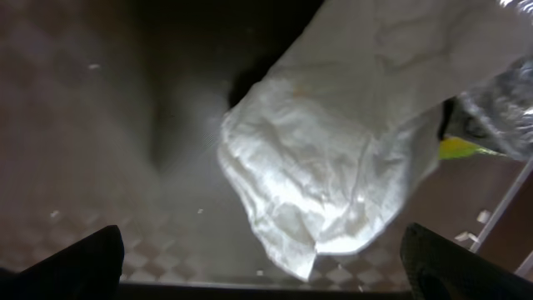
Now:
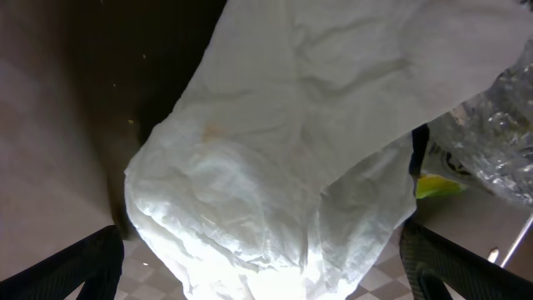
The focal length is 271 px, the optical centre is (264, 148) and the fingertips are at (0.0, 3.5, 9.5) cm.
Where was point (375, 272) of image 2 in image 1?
[400, 213]
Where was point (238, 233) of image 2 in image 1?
[310, 170]
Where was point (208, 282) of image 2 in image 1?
[272, 215]
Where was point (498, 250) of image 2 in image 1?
[486, 210]
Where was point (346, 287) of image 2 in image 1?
[379, 223]
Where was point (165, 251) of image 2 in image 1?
[242, 188]
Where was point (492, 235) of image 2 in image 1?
[486, 196]
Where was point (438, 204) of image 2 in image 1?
[454, 164]
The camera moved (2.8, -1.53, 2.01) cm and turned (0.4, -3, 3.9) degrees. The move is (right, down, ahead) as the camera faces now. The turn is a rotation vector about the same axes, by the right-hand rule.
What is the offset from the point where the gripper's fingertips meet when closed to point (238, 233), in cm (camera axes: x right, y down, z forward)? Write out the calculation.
Same point in image 1: (310, 170)
Lens distortion: small
Without the rotation = (310, 170) rotated by (-0.4, 3, -3.9) degrees = (326, 168)
Parallax in x = 326 - 238 = 88 px
Pixels from centre = 326 - 264 = 62 px
Depth = (focal length · move right - pixels from centre · move ahead) / parallax = (271 · 2.8 - 62 · 2.01) / 88 = (758.8 - 124.62) / 88 = 634.18 / 88 = 7.2 cm
Right of the camera = (x - centre x) · depth / focal length = (238 - 264) · 7.2 / 271 = -0.7 cm
Down from the camera = (y - centre y) · depth / focal length = (233 - 148) · 7.2 / 271 = 2.3 cm
Offset = (right, down, depth) - fingertips = (-0.7, 2.3, 7.2) - (0.0, 3.5, 9.5) = (-0.7, -1.2, -2.3) cm
Would the fingertips close on that exact spot? no
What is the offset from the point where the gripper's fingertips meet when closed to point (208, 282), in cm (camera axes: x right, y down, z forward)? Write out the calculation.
Same point in image 1: (272, 215)
Lens distortion: small
Without the rotation = (272, 215) rotated by (-0.4, 3, -3.9) degrees = (291, 216)
Parallax in x = 291 - 208 = 83 px
Pixels from centre = 291 - 264 = 27 px
Depth = (focal length · move right - pixels from centre · move ahead) / parallax = (271 · 2.8 - 27 · 2.01) / 83 = (758.8 - 54.27) / 83 = 704.53 / 83 = 8.5 cm
Right of the camera = (x - centre x) · depth / focal length = (208 - 264) · 8.5 / 271 = -1.8 cm
Down from the camera = (y - centre y) · depth / focal length = (282 - 148) · 8.5 / 271 = 4.2 cm
Offset = (right, down, depth) - fingertips = (-1.8, 4.2, 8.5) - (0.0, 3.5, 9.5) = (-1.8, 0.7, -1.0) cm
Would the fingertips close on that exact spot? yes
